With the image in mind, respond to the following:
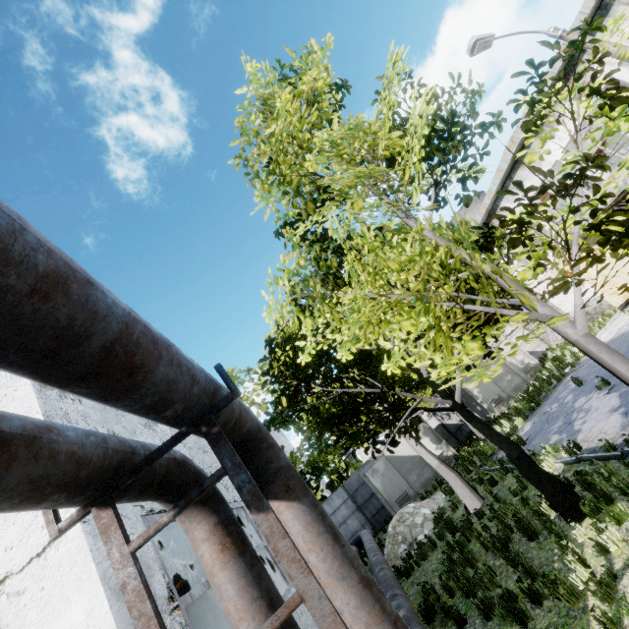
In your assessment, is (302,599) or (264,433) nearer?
(302,599)

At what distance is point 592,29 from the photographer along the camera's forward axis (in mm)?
2701

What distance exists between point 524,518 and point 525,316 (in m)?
7.00

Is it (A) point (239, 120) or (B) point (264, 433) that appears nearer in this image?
(B) point (264, 433)

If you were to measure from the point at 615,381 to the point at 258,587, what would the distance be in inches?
522

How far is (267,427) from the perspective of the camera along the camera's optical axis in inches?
287

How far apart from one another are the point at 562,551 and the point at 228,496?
7.37 meters

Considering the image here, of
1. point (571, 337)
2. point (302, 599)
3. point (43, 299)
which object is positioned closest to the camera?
point (43, 299)

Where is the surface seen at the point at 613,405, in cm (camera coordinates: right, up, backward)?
(910, -276, -956)

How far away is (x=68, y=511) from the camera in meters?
3.65

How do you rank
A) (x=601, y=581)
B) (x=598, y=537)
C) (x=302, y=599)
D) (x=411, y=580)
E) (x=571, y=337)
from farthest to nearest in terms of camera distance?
(x=411, y=580) > (x=598, y=537) > (x=601, y=581) > (x=571, y=337) > (x=302, y=599)

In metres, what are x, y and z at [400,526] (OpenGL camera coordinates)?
(3.99, -9.82, -14.58)

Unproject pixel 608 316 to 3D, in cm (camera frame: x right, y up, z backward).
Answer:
(1770, -15, -1891)

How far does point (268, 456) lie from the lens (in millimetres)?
4156

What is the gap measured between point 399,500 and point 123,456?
20049 mm

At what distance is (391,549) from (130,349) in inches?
660

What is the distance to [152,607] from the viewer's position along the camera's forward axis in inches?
87.1

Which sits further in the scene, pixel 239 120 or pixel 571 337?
pixel 239 120

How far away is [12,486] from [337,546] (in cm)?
323

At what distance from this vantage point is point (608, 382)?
10.9m

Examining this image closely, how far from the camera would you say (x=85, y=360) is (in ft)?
5.13

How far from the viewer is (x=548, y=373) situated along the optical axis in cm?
1853

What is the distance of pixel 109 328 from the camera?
1.63m
